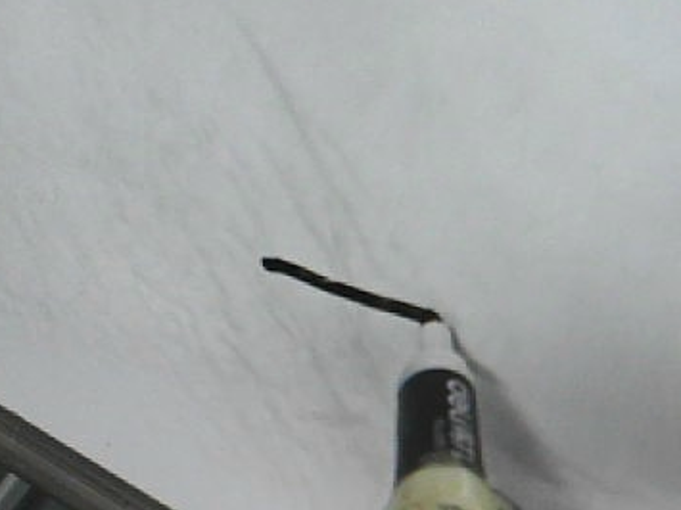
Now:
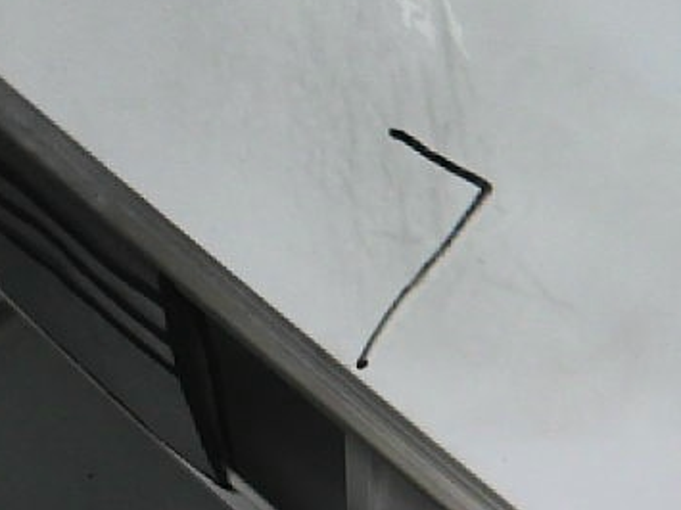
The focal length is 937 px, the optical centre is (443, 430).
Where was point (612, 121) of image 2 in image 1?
[600, 163]
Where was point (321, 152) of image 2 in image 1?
[187, 313]
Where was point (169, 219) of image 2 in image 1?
[54, 438]
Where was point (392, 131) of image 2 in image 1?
[265, 261]
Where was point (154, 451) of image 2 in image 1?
hidden
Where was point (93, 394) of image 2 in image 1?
hidden
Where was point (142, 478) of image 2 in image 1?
out of view
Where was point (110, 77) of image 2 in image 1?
out of view
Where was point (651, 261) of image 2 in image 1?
out of view
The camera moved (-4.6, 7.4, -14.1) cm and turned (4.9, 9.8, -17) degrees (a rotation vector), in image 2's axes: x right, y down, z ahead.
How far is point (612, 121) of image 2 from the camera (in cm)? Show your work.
Same point in image 1: (600, 163)
Lens distortion: small
Without the rotation = (600, 163) rotated by (-4.9, -9.8, 17) degrees = (496, 283)
Parallax in y = 283 - 121 = 162 px
Pixels from centre = 283 - 430 = -147 px
Depth = (focal length * move down - pixels from centre * move ahead) / parallax = (937 * 7.4 - (-147) * (-14.1)) / 162 = (6933.8 - 2072.7) / 162 = 4861.1 / 162 = 30.0 cm
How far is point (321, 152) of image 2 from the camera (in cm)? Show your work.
Same point in image 1: (187, 313)
Lens distortion: small
Without the rotation = (187, 313) rotated by (-4.9, -9.8, 17) degrees = (48, 291)
Parallax in x = 48 - 321 = -273 px
Pixels from centre = 48 - 443 = -395 px
Depth = (focal length * move right - pixels from centre * move ahead) / parallax = (937 * (-4.6) - (-395) * (-14.1)) / (-273) = (-4310.2 - 5569.5) / (-273) = -9879.7 / (-273) = 36.2 cm
